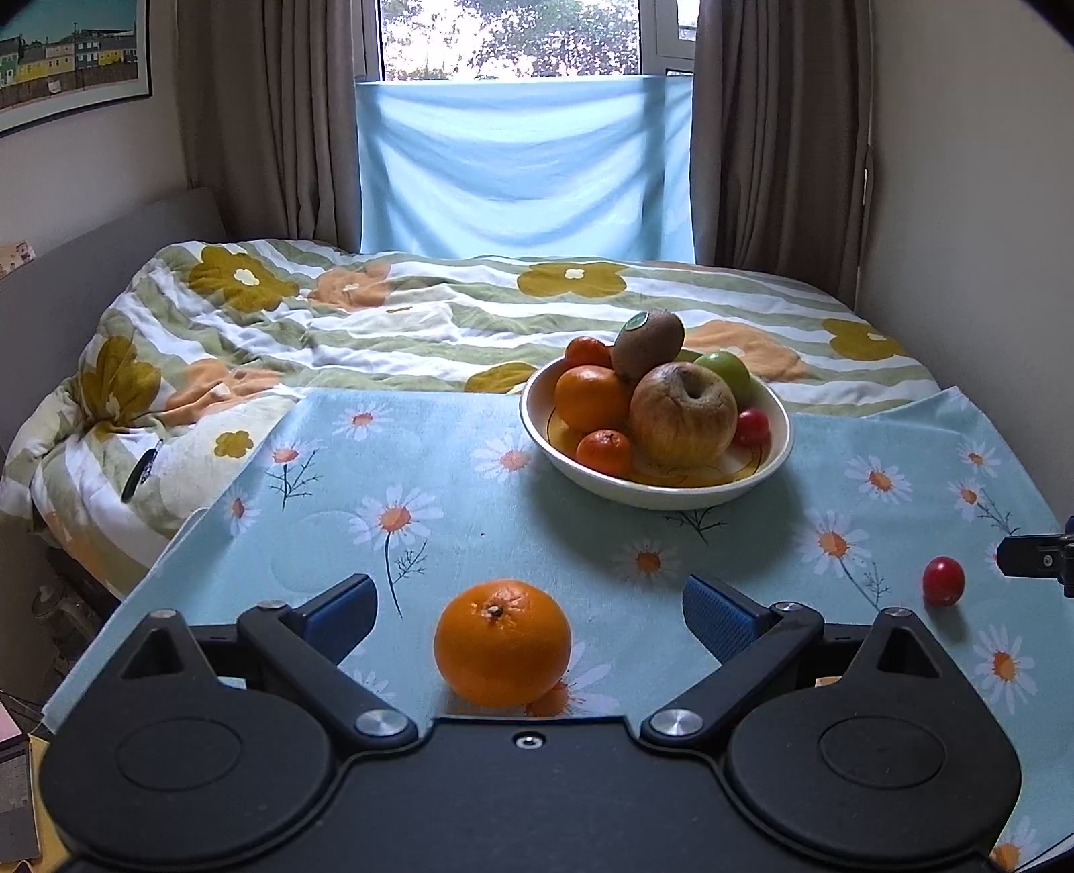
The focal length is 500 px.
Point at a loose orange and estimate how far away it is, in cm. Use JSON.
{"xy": [502, 640], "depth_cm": 19.2}
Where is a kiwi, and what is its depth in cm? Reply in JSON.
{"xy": [648, 342], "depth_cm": 32.9}
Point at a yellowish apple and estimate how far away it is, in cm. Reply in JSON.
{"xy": [682, 417], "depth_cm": 29.0}
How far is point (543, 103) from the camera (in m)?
1.260
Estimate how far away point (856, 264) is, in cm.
119.3
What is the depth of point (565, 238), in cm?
151.8
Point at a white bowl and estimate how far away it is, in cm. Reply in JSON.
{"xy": [771, 463], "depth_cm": 28.7}
